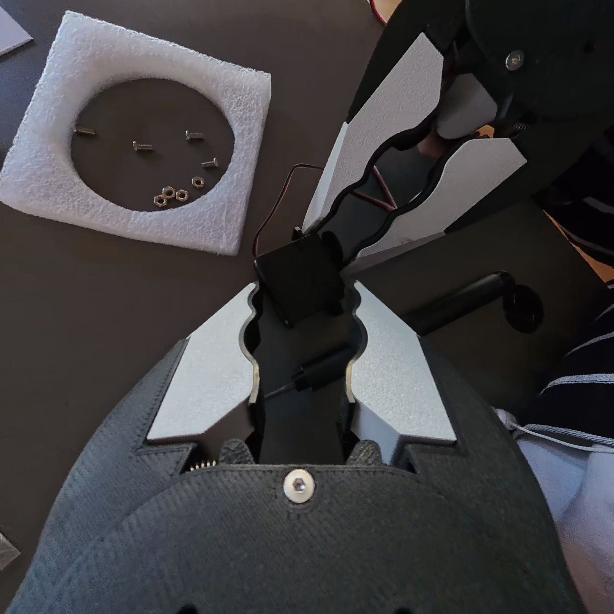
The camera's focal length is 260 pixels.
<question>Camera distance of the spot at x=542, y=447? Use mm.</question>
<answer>140</answer>
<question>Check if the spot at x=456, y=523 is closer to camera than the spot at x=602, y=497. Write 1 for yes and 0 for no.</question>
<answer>1</answer>
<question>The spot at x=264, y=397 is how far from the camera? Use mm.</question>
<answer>138</answer>
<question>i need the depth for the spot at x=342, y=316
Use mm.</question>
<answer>163</answer>
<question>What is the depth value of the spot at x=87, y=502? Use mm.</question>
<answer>52</answer>
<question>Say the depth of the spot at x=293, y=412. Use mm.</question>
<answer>149</answer>
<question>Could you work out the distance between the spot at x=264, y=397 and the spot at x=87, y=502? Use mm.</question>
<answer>90</answer>
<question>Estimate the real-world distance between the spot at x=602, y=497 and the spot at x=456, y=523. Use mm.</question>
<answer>128</answer>
